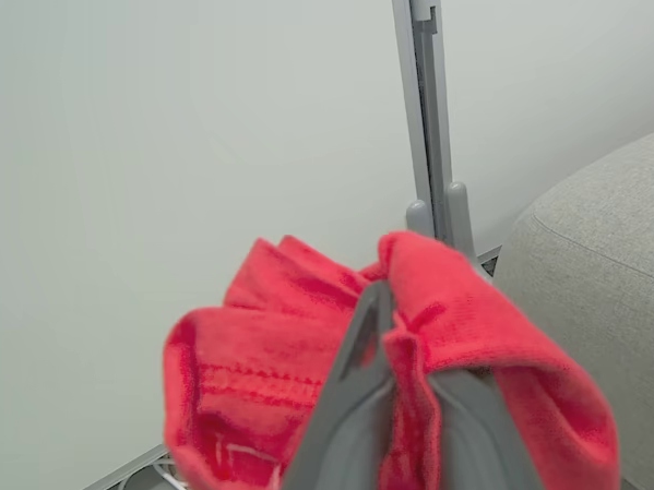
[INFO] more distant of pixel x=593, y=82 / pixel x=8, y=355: Pixel x=593, y=82.
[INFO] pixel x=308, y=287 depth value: 0.116 m.
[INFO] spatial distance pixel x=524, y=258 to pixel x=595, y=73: 0.556 m.
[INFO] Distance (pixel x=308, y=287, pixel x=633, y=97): 1.090 m.
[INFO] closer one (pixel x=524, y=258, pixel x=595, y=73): Pixel x=524, y=258.
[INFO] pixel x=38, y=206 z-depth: 0.563 m.
